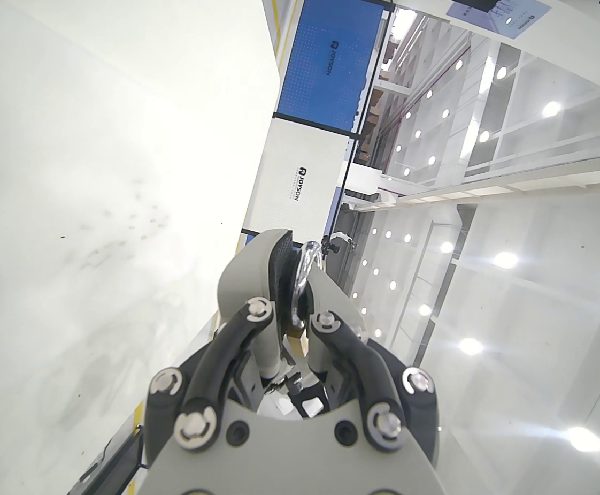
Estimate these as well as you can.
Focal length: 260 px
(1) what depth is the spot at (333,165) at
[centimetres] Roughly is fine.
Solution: 308 cm.
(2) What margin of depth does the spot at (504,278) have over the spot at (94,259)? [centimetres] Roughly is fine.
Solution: 607 cm.
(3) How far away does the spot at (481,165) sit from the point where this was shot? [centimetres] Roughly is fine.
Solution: 647 cm.
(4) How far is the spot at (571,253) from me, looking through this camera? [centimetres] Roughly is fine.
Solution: 483 cm.
